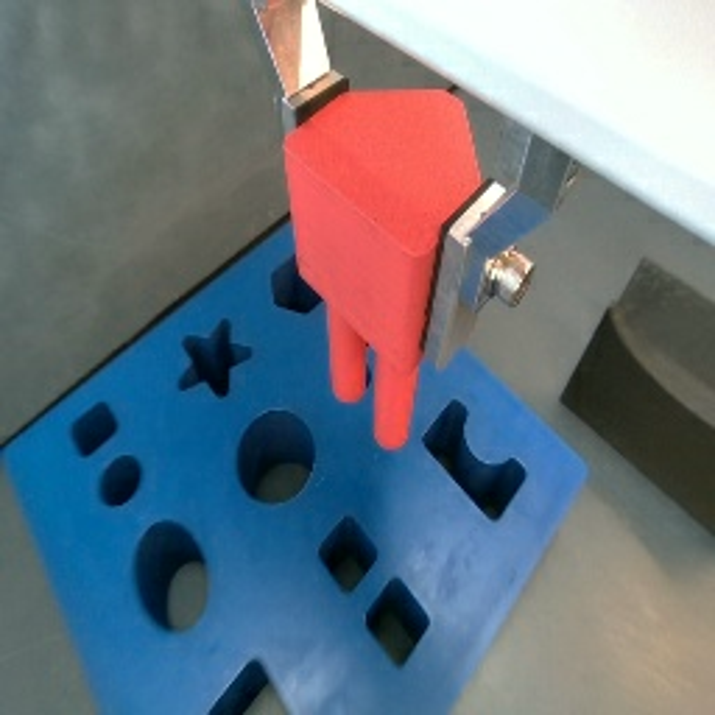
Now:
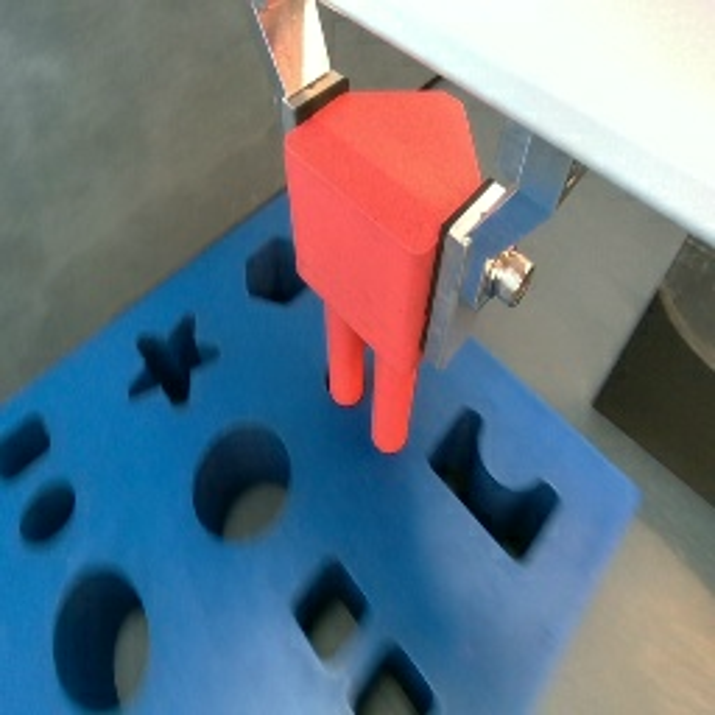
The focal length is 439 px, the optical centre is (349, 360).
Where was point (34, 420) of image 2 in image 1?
[102, 408]
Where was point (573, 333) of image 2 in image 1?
[546, 339]
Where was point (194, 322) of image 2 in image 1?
[230, 328]
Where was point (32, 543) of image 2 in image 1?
[109, 504]
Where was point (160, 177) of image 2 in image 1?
[191, 196]
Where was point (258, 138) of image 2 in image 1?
[275, 160]
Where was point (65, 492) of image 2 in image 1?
[133, 466]
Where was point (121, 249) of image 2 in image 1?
[158, 260]
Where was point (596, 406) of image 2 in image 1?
[562, 401]
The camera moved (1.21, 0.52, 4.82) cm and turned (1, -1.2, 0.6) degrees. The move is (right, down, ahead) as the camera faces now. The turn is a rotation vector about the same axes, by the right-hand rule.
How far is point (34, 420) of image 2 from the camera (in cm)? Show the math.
In image 1: (102, 408)
Lens distortion: small, but non-square pixels can throw off triangulation
Estimated depth ≈ 20.9 cm
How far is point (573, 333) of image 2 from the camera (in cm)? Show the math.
In image 1: (546, 339)
Lens distortion: small
With the camera's turn undone = (546, 339) rotated by (-1, 1.2, -0.6) degrees = (557, 344)
Disparity in x = 557 - 573 = -16 px
Pixels from centre = 557 - 349 = 208 px
Depth = (focal length × move right - pixels from centre × move ahead) / disparity = (439 × 1.21 - 208 × 4.82) / (-16) = (531.19 - 1002.56) / (-16) = -471.37 / (-16) = 29.5 cm
